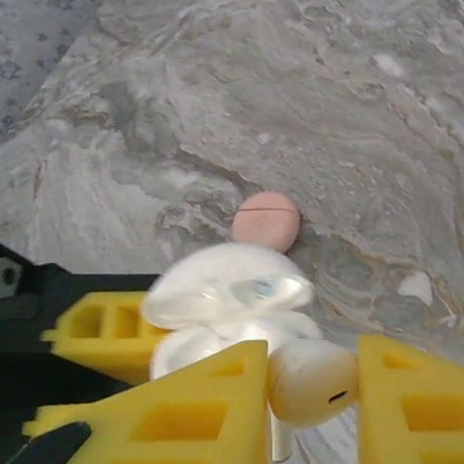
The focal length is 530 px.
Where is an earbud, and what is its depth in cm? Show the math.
Pixel: (310, 371)
Endpoints: (313, 339), (313, 425)
Apparent size = 425 - 339 = 86 px
True size ≈ 1.4 cm
Depth = focal length * true size / apparent size = 530 * 1.4 / 86 = 8.6 cm
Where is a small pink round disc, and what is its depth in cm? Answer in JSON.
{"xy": [269, 216], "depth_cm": 36.0}
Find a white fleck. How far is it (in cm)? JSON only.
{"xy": [416, 286], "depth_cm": 31.2}
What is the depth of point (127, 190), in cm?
46.6
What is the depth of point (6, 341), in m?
0.157
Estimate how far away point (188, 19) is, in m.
0.566
